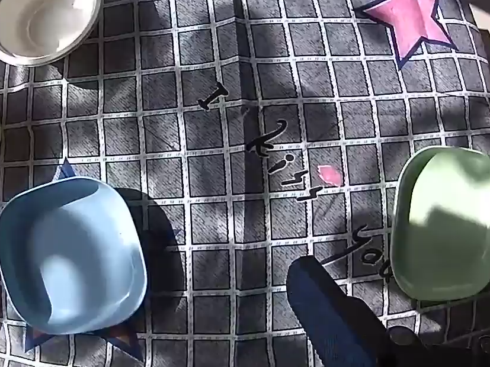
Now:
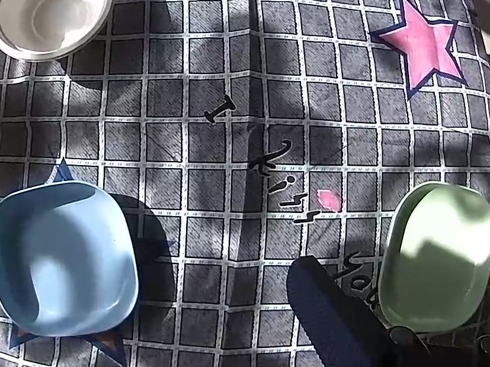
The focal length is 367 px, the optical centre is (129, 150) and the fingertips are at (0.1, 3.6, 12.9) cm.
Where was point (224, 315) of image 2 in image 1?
[236, 300]
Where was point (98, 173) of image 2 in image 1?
[100, 169]
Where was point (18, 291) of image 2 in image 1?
[29, 292]
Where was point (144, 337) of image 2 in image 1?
[157, 329]
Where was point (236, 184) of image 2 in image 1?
[236, 167]
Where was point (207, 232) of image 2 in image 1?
[211, 218]
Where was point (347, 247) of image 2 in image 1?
[354, 221]
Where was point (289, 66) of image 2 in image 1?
[277, 48]
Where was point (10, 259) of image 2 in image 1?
[20, 261]
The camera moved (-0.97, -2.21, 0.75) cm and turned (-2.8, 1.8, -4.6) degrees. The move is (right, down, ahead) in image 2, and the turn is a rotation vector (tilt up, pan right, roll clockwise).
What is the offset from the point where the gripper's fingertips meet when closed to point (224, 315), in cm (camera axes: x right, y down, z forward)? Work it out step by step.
Same point in image 1: (236, 300)
Lens distortion: too large to triangulate
Depth by eye ≈ 28.6 cm
Right of the camera ≈ 8.2 cm
Down from the camera ≈ 14.2 cm
From the fingertips = (right, down, depth) - fingertips = (8.2, 14.2, 28.6) - (0.1, 3.6, 12.9) = (8.1, 10.6, 15.7) cm
Is that point where the fingertips would close? no
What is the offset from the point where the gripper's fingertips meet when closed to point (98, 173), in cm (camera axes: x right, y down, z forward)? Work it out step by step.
Same point in image 1: (100, 169)
Lens distortion: small
Without the rotation = (100, 169) rotated by (2.8, -1.8, 4.6) degrees = (88, 148)
Disparity in y = 148 - 173 = -25 px
Pixels from centre = 148 - 150 = -2 px
Depth = (focal length · move down - pixels from centre · move ahead) / disparity = (367 · (-2.21) - (-2) · 0.75) / (-25) = (-811.07 - (-1.5)) / (-25) = -809.57 / (-25) = 32.4 cm
Right of the camera = (x - centre x) · depth / focal length = (98 - 129) · 32.4 / 367 = -2.7 cm
Down from the camera = (y - centre y) · depth / focal length = (173 - 150) · 32.4 / 367 = 2.0 cm
From the fingertips = (right, down, depth) - fingertips = (-2.7, 2.0, 32.4) - (0.1, 3.6, 12.9) = (-2.8, -1.6, 19.5) cm
Is that point where the fingertips would close? no
